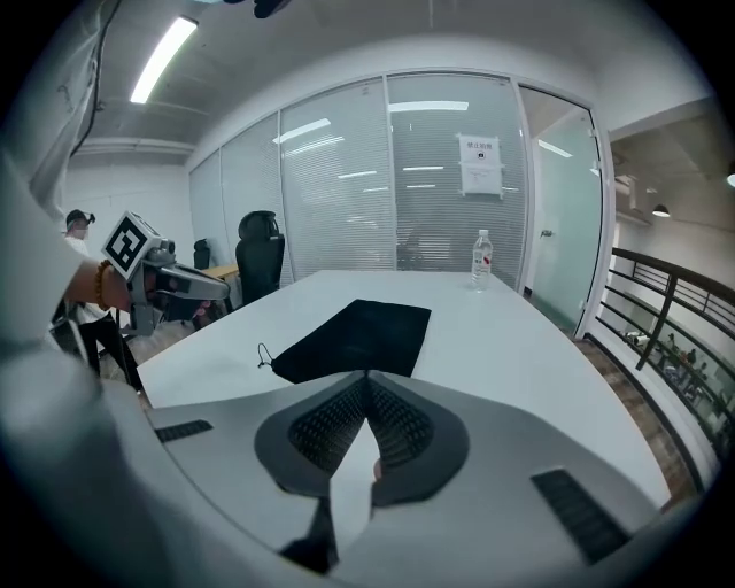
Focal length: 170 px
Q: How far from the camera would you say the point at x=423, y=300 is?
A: 0.540 m.
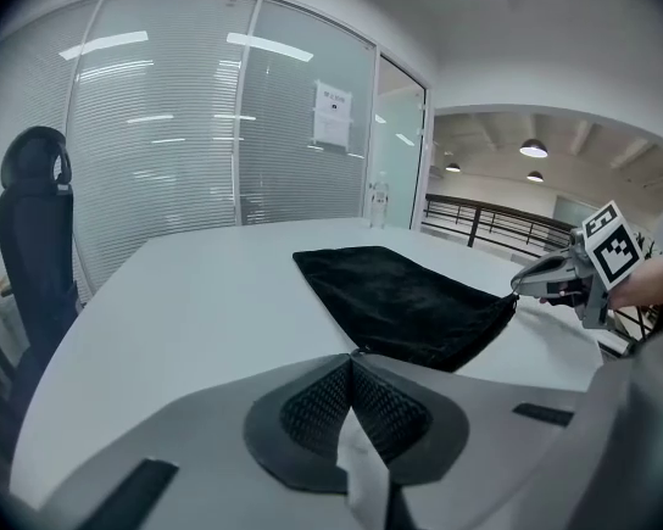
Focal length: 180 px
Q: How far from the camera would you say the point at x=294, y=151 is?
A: 1.118 m.
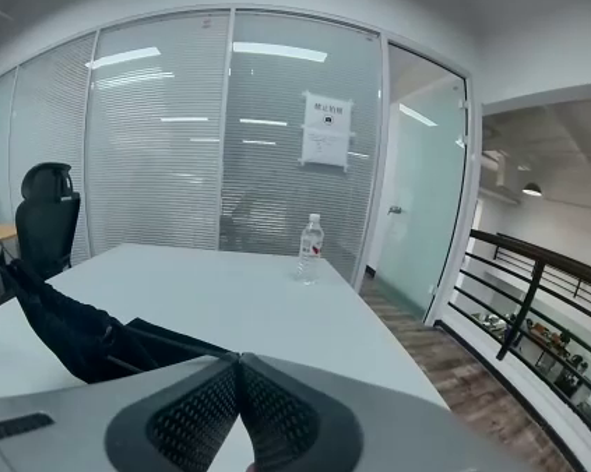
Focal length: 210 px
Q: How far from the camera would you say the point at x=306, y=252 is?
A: 0.655 m.
